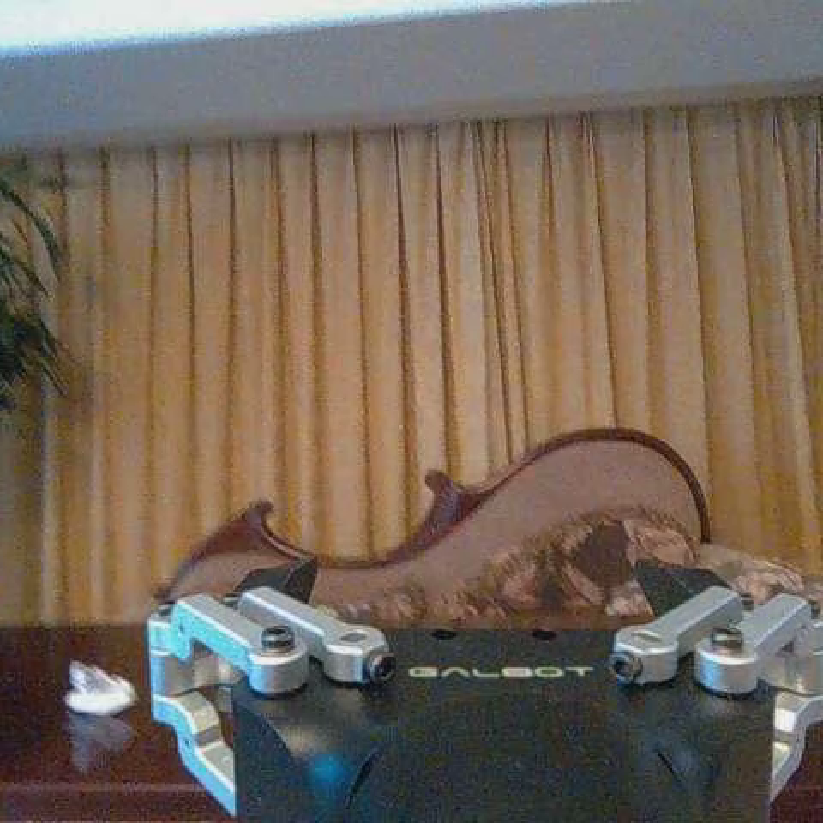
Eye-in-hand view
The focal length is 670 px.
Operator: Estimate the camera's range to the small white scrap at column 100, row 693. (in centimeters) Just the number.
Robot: 58.9
